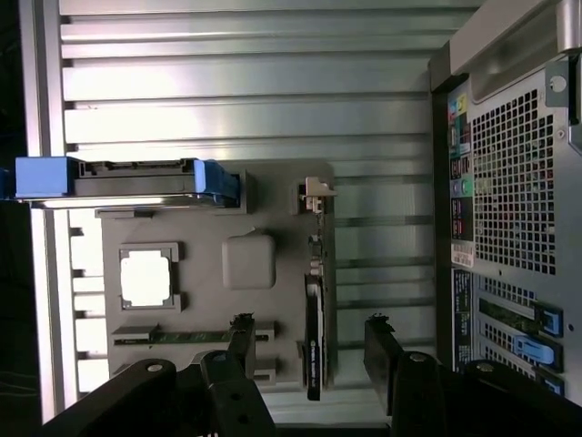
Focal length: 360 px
The green memory stick at <183, 336> or the gpu at <315, 318>, which one's closer? Reply in plain English.
The gpu, by the look of it.
Quick one: depth of the surface at <286, 265>? Reply in plain English.
33.9 cm.
Compute the depth of the holder at <209, 300> in camera coordinates. Reply in plain English.
Looks like 33.7 cm.
Depth estimate for the square processor at <145, 278>, please. Reply in plain English.
Around 32.0 cm.
Between the gpu at <315, 318> and the surface at <278, 248>, how far is it? Reply in plain English.
~9.2 cm
Please compute the straight-line distance between the holder at <209, 300> and the square processor at <145, 278>. Reply in plain English.
About 6.1 cm.
I need the actual distance from the surface at <135, 377> to the green memory stick at <183, 336>, not the on-screen one. Reply in plain English.
Close to 25.0 cm.
